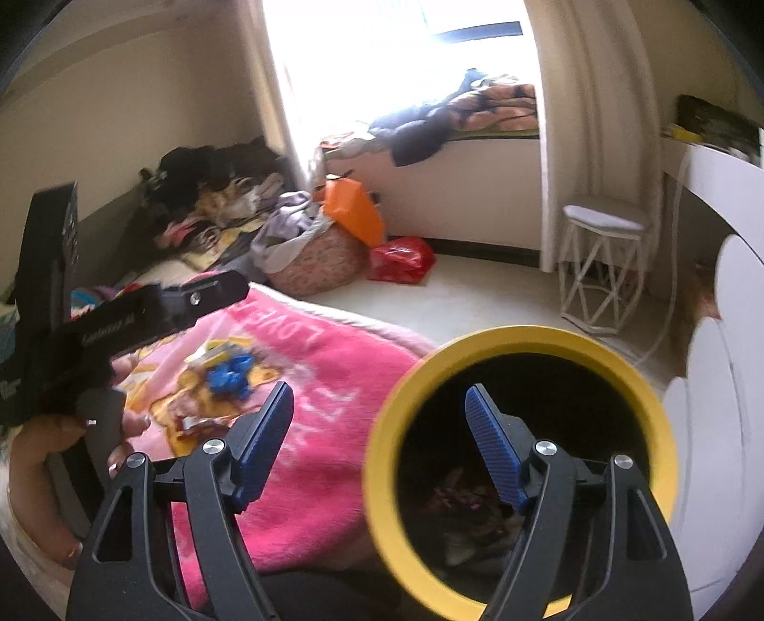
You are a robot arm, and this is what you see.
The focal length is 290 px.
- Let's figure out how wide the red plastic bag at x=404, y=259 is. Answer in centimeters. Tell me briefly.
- About 35.9cm across.
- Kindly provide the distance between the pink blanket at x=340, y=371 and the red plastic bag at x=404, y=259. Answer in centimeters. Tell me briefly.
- Roughly 121.0cm.
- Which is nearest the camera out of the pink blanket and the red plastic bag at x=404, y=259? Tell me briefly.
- Looks like the pink blanket.
